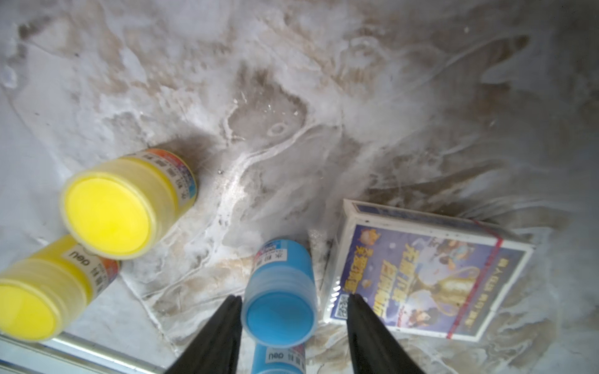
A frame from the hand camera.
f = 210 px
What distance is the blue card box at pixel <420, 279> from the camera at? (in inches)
Roughly 4.0 inches from the viewpoint.
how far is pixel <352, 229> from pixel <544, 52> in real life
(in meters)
Roughly 0.105 meters.
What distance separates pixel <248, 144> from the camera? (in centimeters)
Estimated at 9.9 centimeters.
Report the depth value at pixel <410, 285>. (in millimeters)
The camera is 103 millimeters from pixel <410, 285>.
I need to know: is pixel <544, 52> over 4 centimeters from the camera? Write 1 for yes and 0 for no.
1
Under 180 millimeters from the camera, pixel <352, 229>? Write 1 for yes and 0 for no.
1
